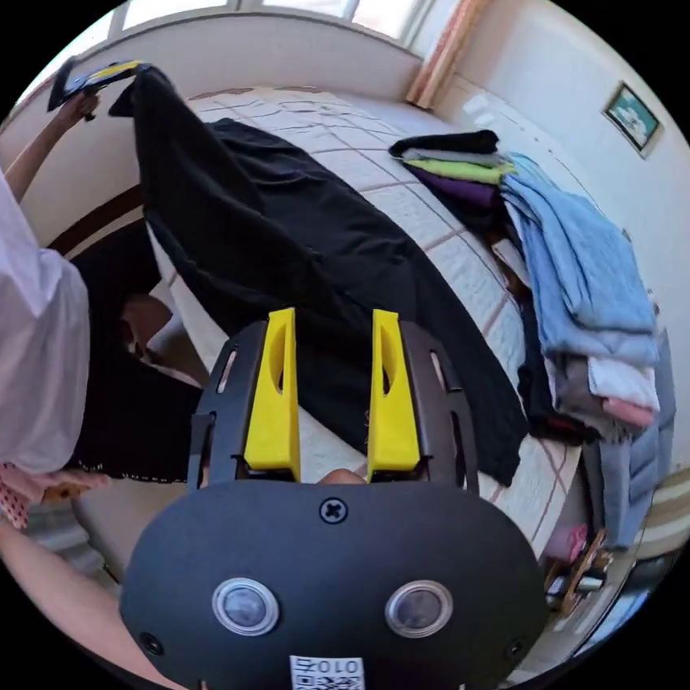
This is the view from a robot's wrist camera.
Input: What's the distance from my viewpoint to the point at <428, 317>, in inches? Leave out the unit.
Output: 12.1
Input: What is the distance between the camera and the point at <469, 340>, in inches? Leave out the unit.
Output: 12.3
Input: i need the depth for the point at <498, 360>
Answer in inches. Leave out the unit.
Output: 13.5
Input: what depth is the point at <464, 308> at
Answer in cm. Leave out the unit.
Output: 32.5
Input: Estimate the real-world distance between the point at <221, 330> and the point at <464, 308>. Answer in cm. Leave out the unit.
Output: 35.0
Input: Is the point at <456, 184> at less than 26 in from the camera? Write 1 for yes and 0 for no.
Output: 1
